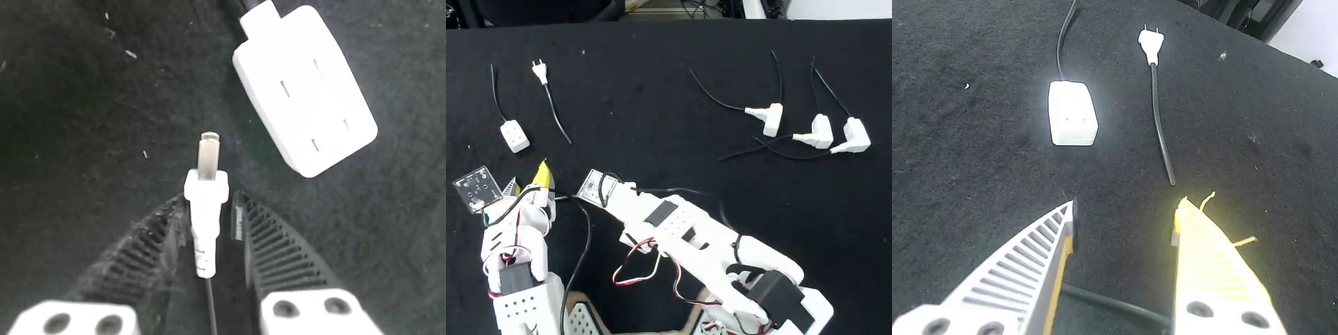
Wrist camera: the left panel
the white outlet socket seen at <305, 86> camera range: 10 cm
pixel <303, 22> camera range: 9 cm
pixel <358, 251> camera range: 13 cm
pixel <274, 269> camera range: 9 cm
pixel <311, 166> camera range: 10 cm
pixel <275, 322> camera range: 7 cm
